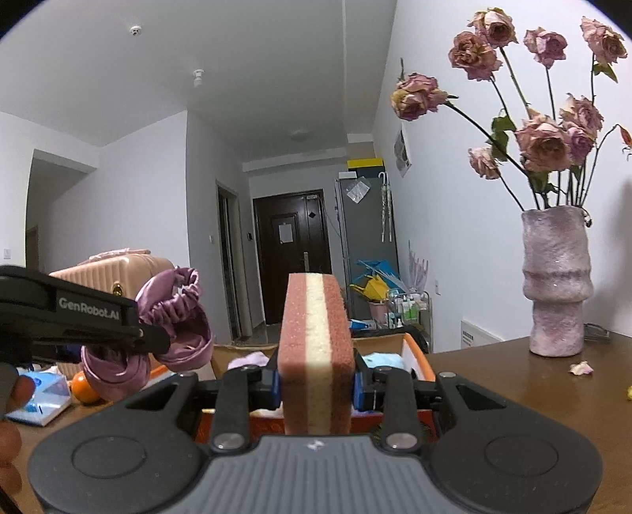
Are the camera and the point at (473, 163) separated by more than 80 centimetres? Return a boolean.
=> False
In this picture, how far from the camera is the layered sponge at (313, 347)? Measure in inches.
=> About 4.4 inches.
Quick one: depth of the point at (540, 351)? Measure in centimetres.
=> About 37.9 centimetres.
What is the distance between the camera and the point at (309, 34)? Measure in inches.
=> About 66.2 inches.
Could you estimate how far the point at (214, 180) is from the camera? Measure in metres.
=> About 3.313 metres.
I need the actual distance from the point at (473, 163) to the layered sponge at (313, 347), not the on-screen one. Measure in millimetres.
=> About 503 millimetres.
